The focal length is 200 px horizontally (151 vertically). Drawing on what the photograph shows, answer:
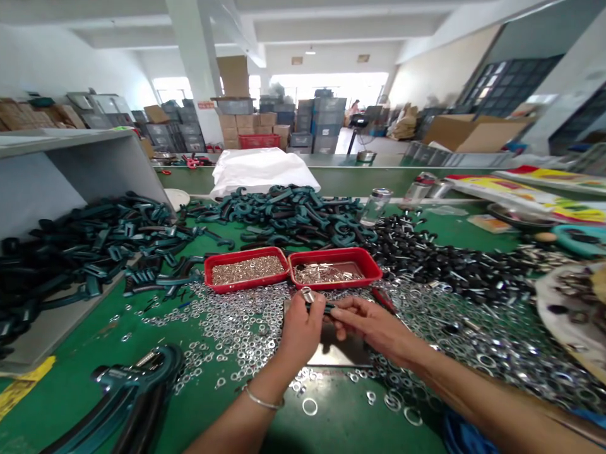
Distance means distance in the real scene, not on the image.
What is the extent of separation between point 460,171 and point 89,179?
6.539ft

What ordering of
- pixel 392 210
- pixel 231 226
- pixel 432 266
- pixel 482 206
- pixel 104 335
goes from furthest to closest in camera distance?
pixel 482 206 → pixel 392 210 → pixel 231 226 → pixel 432 266 → pixel 104 335

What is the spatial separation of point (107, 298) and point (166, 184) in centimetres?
129.3

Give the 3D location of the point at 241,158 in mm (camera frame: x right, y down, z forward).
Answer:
(-291, -427, 914)

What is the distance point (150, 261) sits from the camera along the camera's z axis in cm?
50.8

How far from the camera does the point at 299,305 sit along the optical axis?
31.1 cm

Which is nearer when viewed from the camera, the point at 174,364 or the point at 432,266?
the point at 174,364

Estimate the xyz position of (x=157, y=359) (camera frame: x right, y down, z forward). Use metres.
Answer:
(-0.234, 0.287, 0.272)

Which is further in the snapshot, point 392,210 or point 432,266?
point 392,210

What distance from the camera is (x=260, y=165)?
858mm

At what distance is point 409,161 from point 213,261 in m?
2.155

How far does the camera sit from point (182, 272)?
1.560 ft

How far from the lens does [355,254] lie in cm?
52.7

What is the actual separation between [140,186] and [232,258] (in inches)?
18.19

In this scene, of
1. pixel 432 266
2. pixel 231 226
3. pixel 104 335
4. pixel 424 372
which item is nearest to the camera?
pixel 424 372

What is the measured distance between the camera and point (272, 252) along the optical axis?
0.542 metres

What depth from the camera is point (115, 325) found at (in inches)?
13.85

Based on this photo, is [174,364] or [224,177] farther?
[224,177]

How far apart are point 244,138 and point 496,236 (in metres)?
3.537

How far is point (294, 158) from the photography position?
0.951 meters

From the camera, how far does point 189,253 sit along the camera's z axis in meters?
0.562

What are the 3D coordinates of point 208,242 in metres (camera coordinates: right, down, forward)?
(-0.319, 0.070, 0.622)

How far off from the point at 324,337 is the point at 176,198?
981 millimetres
